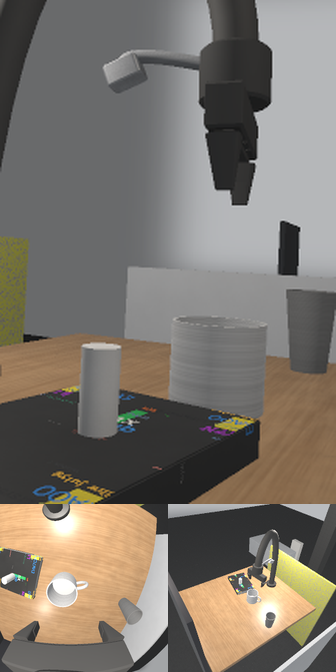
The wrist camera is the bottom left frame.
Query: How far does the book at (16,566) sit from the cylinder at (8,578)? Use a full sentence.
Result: The 3D distance between the cylinder at (8,578) and the book at (16,566) comes to 2.2 inches.
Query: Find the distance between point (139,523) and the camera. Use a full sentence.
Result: From where the picture was taken, point (139,523) is about 10.7 inches away.
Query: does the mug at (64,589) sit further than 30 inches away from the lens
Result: no
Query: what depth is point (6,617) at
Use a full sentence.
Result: The estimated depth of point (6,617) from the camera is 14.5 inches.
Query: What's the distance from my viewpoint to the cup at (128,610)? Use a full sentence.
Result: Judging by eye, the cup at (128,610) is 12.0 inches from the camera.
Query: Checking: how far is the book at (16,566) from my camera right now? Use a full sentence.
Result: The book at (16,566) has a depth from the camera of 10.4 inches.
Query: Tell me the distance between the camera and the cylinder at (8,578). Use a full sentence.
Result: The distance between the lens and the cylinder at (8,578) is 9.2 inches.
